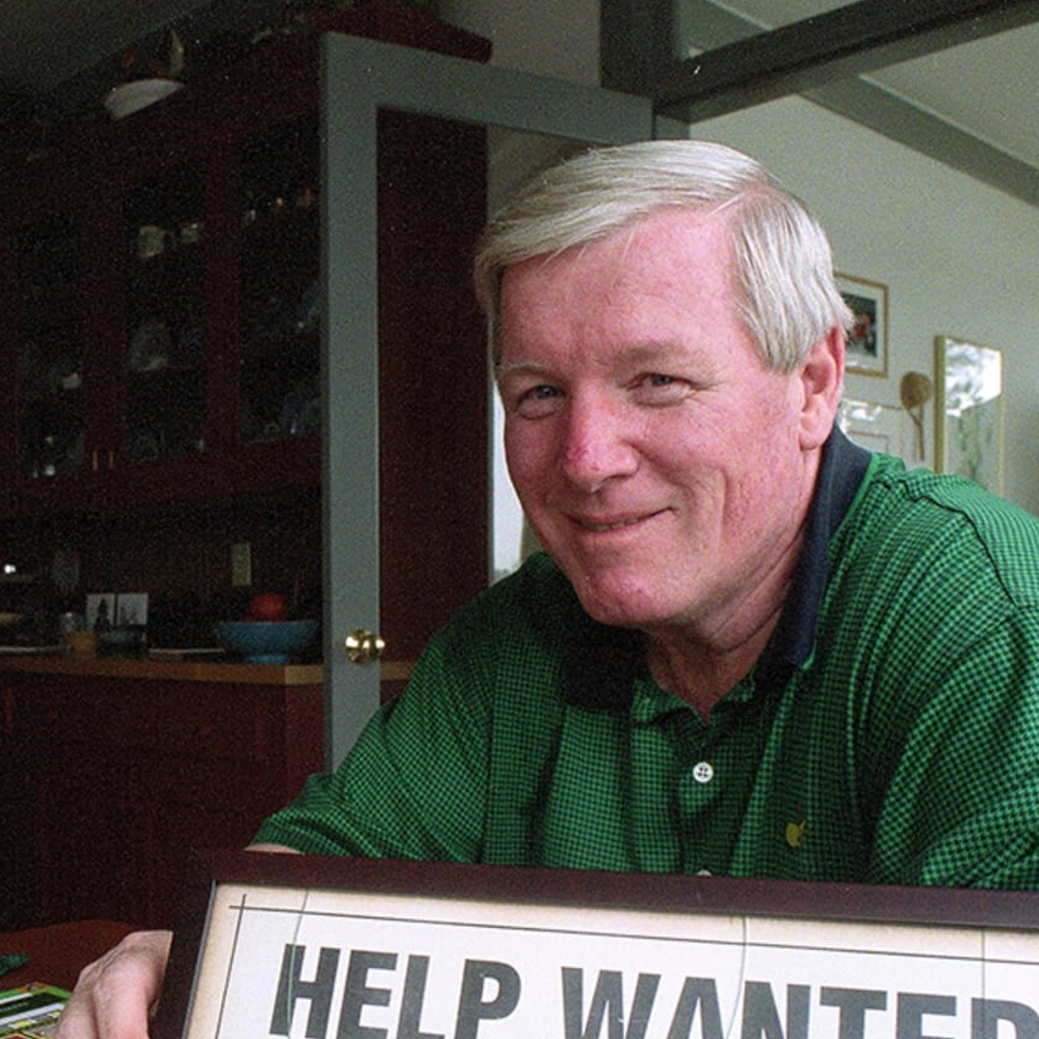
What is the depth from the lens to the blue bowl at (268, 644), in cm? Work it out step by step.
Edge pixels: (218, 637), (319, 637)
Actual size across the view ~ 23.3 cm
Size in pixels = 319 - 218 = 101 px
Focal length ~ 1360 px
Distance from the camera = focal length * actual size / size in pixels = 1360 * 23.3 / 101 = 313.7 cm
